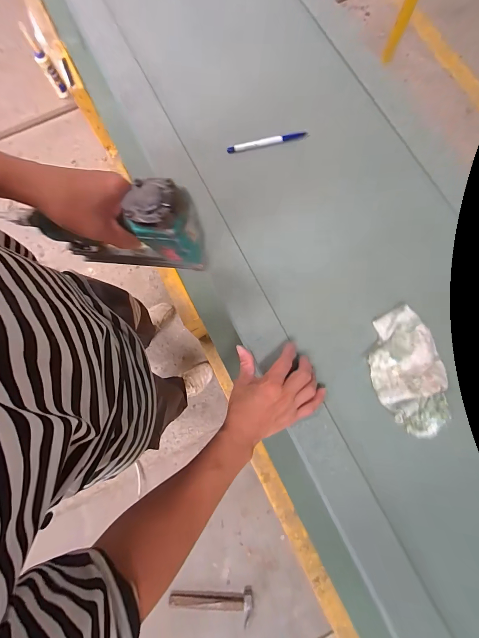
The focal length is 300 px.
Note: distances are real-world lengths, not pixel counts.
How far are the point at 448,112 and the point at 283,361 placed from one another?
6.234 ft

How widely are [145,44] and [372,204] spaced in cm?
100.8

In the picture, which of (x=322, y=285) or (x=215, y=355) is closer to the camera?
(x=322, y=285)

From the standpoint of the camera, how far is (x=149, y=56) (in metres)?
1.049

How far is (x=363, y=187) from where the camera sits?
61.1 centimetres

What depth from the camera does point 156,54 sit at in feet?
3.417

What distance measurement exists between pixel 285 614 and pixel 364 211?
4.467 ft

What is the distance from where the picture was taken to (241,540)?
108.5 centimetres

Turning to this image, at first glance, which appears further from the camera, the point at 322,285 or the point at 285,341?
the point at 322,285

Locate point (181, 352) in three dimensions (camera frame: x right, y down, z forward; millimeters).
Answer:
(-240, 139, 1237)

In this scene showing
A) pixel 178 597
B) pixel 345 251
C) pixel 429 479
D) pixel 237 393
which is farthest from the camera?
pixel 178 597

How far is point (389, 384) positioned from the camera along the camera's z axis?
426mm

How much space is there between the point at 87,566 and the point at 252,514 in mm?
998

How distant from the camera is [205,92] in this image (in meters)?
1.090

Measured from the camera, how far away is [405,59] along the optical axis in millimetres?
1562

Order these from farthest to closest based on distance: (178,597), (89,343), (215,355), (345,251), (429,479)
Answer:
(178,597)
(215,355)
(345,251)
(429,479)
(89,343)

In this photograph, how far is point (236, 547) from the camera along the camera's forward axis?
3.522 feet

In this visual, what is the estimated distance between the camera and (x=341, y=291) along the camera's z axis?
714 mm

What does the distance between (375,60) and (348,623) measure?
225.3 centimetres

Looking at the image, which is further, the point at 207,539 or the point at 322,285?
the point at 207,539

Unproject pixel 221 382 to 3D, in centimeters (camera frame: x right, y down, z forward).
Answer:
(-5.1, 17.7, 82.6)

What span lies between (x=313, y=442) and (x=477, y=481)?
35.1 cm

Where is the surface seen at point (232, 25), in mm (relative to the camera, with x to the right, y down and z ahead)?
(-23, -919, 934)
